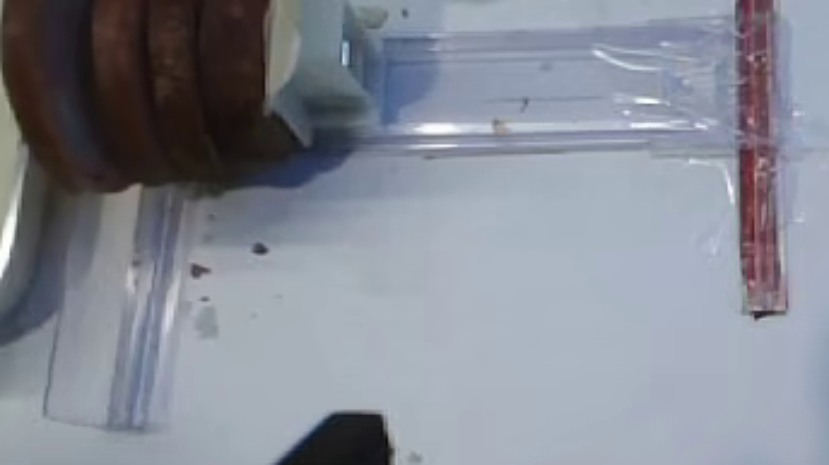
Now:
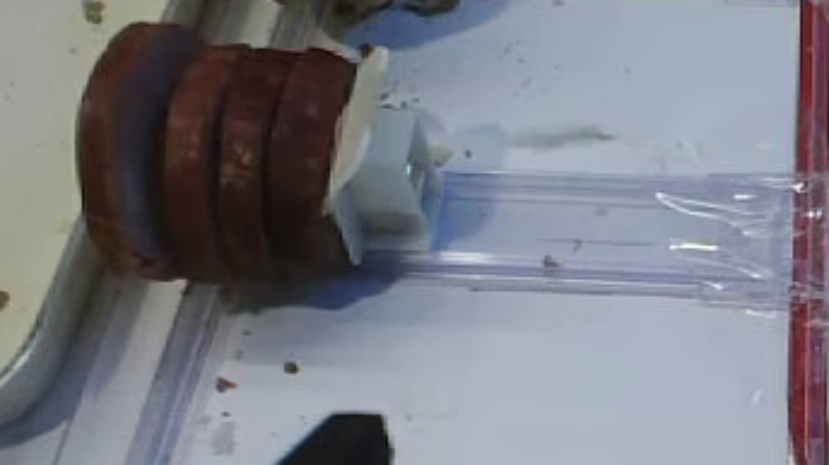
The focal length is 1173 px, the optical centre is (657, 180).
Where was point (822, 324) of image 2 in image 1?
[770, 169]
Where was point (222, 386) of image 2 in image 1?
[197, 272]
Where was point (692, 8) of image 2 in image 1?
out of view
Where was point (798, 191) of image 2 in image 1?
[740, 36]
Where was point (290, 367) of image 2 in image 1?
[259, 248]
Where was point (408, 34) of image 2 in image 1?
out of view
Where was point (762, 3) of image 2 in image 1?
out of view
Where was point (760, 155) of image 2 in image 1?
out of view
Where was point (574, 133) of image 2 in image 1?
out of view
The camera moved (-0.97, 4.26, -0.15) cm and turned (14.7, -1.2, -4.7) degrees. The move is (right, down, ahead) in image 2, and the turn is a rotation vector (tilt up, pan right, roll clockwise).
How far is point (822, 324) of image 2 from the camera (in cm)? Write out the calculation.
Same point in image 1: (770, 169)
Lens distortion: small
Corrected for the turn = (770, 169) rotated by (-14.7, 1.2, 4.7) degrees = (787, 487)
Parallax in y = 487 − 324 = 163 px
Pixels from centre = 487 − 180 = 307 px
Depth = (focal length × move down − pixels from centre × move ahead) / parallax = (1173 × 4.26 − 307 × (-0.15)) / 163 = (4996.98 − (-46.05)) / 163 = 5043.03 / 163 = 30.9 cm
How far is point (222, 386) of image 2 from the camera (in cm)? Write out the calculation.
Same point in image 1: (197, 272)
Lens distortion: small
Corrected for the turn = (197, 272) rotated by (-14.7, 1.2, 4.7) degrees = (184, 546)
Parallax in y = 546 − 386 = 160 px
Pixels from centre = 546 − 180 = 366 px
Depth = (focal length × move down − pixels from centre × move ahead) / parallax = (1173 × 4.26 − 366 × (-0.15)) / 160 = (4996.98 − (-54.9)) / 160 = 5051.88 / 160 = 31.6 cm
